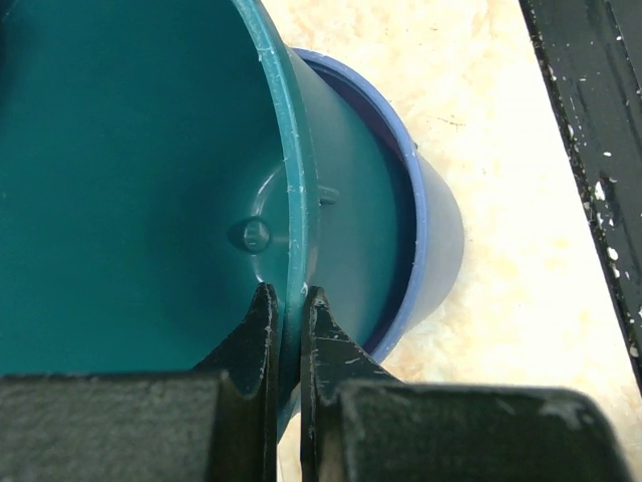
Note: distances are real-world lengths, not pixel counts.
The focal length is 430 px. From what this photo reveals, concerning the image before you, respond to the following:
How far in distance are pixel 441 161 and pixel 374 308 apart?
31.7 cm

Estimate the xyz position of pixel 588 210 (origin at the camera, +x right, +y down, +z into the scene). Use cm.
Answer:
(26.2, -3.0, 44.2)

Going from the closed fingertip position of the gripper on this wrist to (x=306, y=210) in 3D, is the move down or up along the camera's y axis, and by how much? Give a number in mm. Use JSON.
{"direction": "up", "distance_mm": 28}

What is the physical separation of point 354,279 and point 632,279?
0.348 m

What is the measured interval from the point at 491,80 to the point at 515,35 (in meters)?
0.051

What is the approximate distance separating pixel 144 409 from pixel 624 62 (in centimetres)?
52.7

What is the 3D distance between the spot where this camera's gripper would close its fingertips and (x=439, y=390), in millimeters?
116

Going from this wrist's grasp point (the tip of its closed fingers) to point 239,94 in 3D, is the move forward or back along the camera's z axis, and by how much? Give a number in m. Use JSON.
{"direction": "forward", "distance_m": 0.114}

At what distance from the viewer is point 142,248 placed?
0.308 metres

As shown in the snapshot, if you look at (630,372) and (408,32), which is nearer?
(630,372)

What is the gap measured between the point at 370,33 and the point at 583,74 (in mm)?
245

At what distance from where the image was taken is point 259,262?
35.2 cm

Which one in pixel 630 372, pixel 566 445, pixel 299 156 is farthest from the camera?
pixel 630 372

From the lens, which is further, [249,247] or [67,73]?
[249,247]

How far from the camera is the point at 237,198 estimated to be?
33.9cm

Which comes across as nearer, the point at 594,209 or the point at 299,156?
the point at 299,156

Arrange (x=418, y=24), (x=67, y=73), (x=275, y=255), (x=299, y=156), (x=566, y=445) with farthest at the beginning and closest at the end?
(x=418, y=24) → (x=275, y=255) → (x=67, y=73) → (x=299, y=156) → (x=566, y=445)

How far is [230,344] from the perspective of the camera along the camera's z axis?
92 mm

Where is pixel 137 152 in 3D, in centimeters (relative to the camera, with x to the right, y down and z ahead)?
(-12.3, -5.9, 28.1)

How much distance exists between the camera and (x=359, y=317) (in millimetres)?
217

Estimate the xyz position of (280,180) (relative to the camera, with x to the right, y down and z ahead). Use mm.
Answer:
(-32, -47, 339)

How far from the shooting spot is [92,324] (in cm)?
27.7

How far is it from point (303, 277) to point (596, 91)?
439mm

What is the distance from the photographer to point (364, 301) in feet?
0.726

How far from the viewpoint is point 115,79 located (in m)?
0.240

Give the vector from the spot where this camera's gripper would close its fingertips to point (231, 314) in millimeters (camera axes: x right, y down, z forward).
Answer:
(-60, 38, 185)

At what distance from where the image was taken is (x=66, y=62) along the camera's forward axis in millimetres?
226
